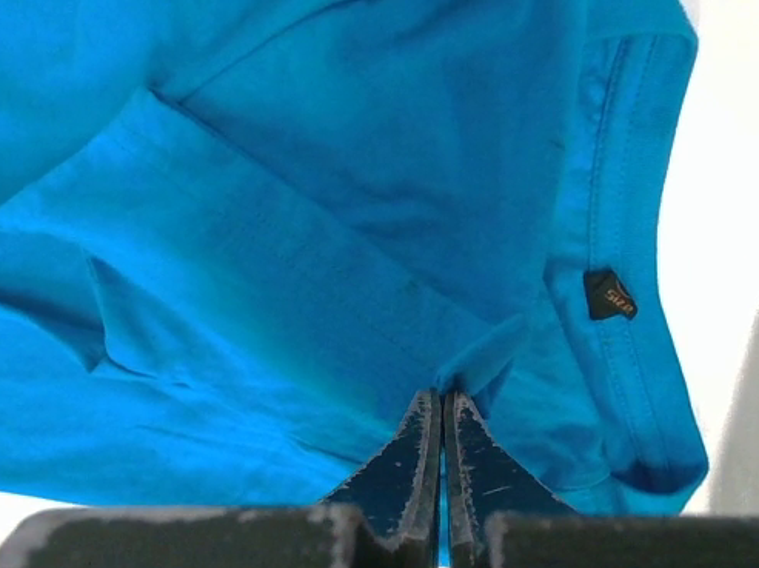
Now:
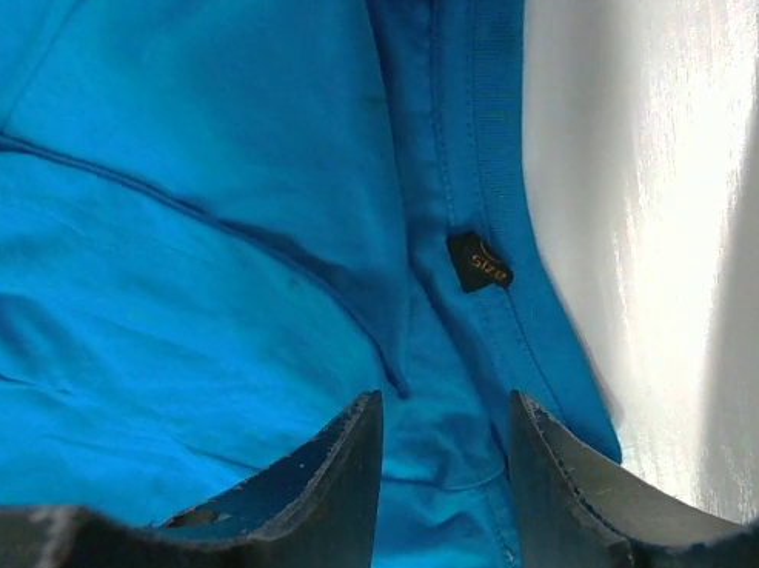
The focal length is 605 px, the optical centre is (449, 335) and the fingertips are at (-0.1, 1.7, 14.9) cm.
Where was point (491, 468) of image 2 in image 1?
[602, 472]
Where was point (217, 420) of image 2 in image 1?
[334, 420]
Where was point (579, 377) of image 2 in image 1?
[678, 398]
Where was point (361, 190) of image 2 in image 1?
[514, 224]
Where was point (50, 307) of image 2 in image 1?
[180, 308]
